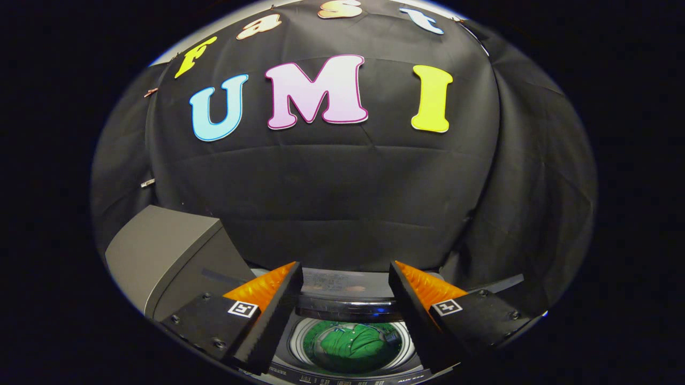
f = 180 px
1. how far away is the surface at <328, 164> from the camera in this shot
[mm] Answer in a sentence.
The estimated depth of the surface at <328, 164> from the camera is 664 mm.
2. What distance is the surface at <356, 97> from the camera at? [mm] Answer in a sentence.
Seen from the camera, the surface at <356, 97> lies at a depth of 526 mm.
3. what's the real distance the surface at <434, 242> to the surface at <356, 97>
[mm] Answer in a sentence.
Taking depth into account, the surface at <434, 242> and the surface at <356, 97> are 934 mm apart.
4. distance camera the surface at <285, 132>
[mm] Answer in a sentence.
The distance from the camera to the surface at <285, 132> comes out to 592 mm.
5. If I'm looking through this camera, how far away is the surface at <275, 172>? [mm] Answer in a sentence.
Seen from the camera, the surface at <275, 172> lies at a depth of 675 mm.
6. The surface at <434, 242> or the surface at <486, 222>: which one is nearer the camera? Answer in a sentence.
In the depth comparison of the surface at <434, 242> and the surface at <486, 222>, the closer one is the surface at <486, 222>.
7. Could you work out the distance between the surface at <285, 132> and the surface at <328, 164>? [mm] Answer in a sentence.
As the crow flies, the surface at <285, 132> to the surface at <328, 164> is 224 mm.
